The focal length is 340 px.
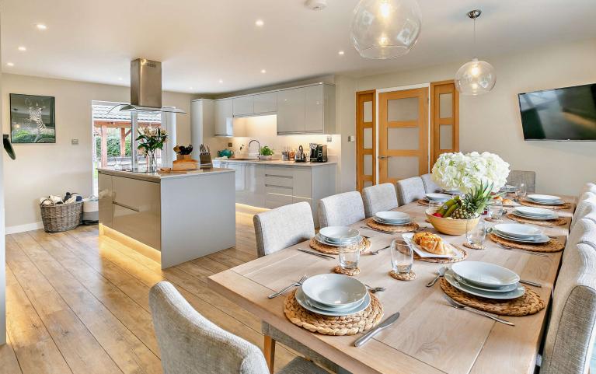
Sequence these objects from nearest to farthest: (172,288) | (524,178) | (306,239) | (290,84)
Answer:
(172,288)
(306,239)
(524,178)
(290,84)

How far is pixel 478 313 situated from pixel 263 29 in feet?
9.93

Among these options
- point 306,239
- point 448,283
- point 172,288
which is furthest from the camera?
point 306,239

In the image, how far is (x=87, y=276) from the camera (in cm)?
324

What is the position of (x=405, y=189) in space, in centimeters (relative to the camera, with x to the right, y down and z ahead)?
(97, 2, 307)

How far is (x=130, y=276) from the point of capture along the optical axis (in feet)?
10.6

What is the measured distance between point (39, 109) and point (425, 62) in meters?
5.66

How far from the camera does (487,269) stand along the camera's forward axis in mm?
1198

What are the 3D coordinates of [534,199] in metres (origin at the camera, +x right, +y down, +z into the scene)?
(1.86, 0.10, 2.68)

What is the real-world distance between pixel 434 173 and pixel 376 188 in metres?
0.81

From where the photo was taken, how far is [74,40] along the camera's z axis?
3.54 meters

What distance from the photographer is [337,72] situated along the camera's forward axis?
16.8ft

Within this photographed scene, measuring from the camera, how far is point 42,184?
528cm

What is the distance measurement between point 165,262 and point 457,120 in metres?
4.05

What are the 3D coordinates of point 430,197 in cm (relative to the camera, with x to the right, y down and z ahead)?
(108, 9, 277)

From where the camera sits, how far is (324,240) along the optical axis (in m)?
1.62

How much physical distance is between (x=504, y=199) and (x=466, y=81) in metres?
1.18

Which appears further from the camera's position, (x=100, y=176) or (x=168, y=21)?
(x=100, y=176)

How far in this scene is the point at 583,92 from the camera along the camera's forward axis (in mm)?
3526

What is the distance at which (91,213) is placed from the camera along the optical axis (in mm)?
5313

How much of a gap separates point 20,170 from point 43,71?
1.52 meters

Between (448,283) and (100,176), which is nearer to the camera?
(448,283)

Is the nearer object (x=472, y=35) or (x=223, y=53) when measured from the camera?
(x=472, y=35)
